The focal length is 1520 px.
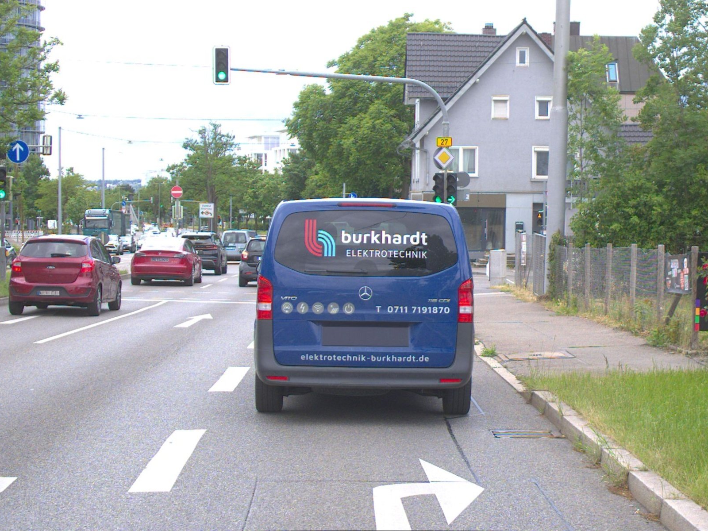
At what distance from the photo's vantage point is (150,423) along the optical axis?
1259cm

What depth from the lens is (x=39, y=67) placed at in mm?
34679

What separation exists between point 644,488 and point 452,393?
2995 millimetres

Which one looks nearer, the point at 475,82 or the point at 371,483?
the point at 371,483

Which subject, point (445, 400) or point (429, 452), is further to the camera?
point (445, 400)

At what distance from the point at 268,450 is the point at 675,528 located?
3.89 meters

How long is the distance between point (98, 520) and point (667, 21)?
83.8 feet

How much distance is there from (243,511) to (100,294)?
19.4 metres

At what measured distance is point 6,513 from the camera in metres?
8.34

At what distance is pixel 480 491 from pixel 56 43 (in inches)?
1067

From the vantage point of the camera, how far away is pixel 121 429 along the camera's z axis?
12114mm

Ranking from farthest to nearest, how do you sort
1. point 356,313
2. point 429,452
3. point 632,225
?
point 632,225 > point 356,313 > point 429,452

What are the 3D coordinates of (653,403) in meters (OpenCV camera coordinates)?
(2.36, 1.08, 11.91)

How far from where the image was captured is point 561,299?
32.5 m

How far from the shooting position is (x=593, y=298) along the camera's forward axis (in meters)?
28.6

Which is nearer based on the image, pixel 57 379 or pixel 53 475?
pixel 53 475

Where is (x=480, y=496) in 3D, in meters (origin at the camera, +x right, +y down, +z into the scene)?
(0.76, 1.38, 9.09)

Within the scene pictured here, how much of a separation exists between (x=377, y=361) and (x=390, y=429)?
2.11ft

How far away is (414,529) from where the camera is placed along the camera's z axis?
8.16 meters

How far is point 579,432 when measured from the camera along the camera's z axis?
38.6ft

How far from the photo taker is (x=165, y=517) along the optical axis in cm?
844

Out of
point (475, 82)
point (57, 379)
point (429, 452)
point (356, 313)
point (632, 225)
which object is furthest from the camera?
point (475, 82)

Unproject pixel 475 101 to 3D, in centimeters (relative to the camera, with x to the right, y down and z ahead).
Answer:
(595, -799, 7452)
